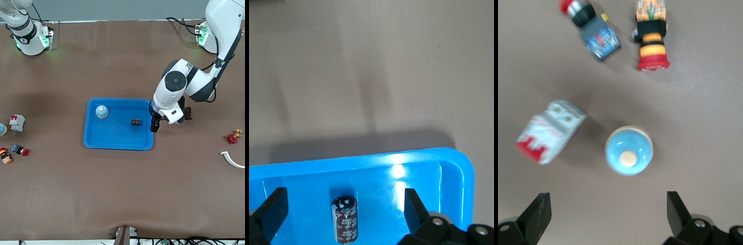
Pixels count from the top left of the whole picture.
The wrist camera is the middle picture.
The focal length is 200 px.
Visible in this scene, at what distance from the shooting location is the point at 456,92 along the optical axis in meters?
0.225

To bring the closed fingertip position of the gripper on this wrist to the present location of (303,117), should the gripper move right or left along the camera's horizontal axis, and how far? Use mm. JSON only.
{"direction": "left", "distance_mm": 55}

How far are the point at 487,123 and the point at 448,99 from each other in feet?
0.184

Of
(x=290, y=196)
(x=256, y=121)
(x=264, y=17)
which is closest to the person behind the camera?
(x=264, y=17)

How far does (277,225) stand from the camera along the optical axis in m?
0.128

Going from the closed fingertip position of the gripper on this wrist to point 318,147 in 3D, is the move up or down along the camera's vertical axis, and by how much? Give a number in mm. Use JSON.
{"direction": "up", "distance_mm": 35}

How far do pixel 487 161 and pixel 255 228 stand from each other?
253 mm

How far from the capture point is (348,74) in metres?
0.211

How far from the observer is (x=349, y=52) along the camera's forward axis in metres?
0.206

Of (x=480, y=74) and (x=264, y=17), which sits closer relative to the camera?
(x=264, y=17)

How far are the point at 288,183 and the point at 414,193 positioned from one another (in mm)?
161

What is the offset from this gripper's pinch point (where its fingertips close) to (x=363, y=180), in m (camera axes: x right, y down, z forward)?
(0.011, 0.006, 0.075)

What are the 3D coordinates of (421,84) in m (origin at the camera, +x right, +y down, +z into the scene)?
(0.054, -0.042, 0.220)

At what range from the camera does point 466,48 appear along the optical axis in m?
0.215

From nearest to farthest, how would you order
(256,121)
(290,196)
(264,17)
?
(264,17) → (256,121) → (290,196)

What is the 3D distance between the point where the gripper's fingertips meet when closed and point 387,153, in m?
0.062

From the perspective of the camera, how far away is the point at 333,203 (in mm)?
225

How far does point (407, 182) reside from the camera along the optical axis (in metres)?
0.242

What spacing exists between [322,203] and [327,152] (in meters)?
0.068

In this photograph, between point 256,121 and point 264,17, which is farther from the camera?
point 256,121

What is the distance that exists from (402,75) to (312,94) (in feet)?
0.328

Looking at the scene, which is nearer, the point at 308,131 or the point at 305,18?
the point at 305,18

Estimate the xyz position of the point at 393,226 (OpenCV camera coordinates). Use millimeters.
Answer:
(29, 136, 256)

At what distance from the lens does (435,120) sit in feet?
0.756

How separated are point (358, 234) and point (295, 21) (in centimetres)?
26.2

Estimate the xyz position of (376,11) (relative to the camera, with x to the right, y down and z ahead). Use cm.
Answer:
(0.5, -11.1, 19.9)

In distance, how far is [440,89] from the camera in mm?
223
